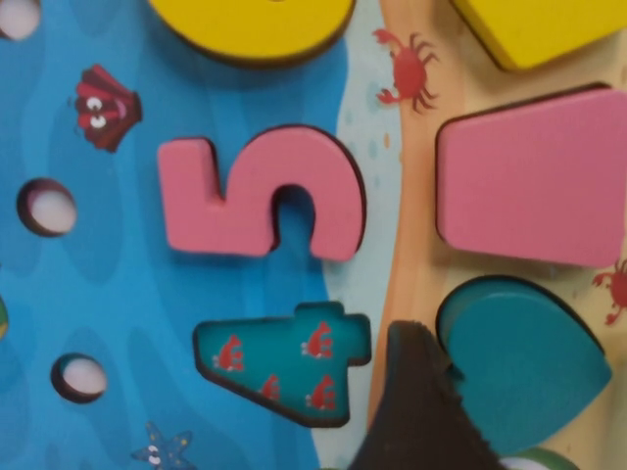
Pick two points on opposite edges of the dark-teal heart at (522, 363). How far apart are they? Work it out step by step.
Actual size: about 3.5 cm
Edge pixels: (464, 284), (566, 423)
Size in pixels = sqrt((566 - 464)^2 + (423 - 284)^2) = 172 px
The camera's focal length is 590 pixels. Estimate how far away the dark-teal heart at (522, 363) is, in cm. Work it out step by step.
Distance = focal length * actual size / size in pixels = 590 * 3.5 / 172 = 12.0 cm
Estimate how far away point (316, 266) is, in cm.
12.2
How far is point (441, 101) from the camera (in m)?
0.11
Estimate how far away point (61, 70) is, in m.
0.12
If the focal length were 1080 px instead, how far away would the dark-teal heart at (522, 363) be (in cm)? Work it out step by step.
Distance = focal length * actual size / size in pixels = 1080 * 3.5 / 172 = 22.0 cm
